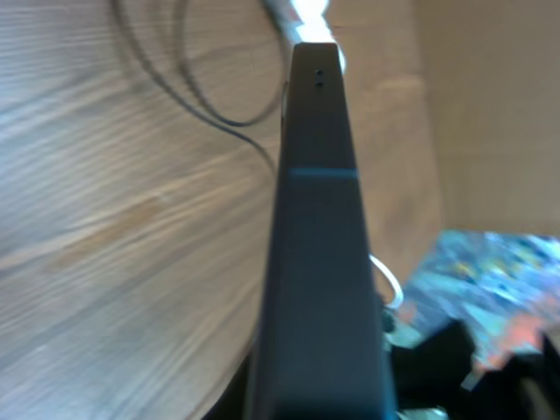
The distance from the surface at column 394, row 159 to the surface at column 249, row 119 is forty-two centimetres.
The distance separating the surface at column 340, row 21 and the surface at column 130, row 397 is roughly sixty-two centimetres.
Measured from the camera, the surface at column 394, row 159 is eighty centimetres away.
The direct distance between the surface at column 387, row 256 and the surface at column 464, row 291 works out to forty-seven centimetres.
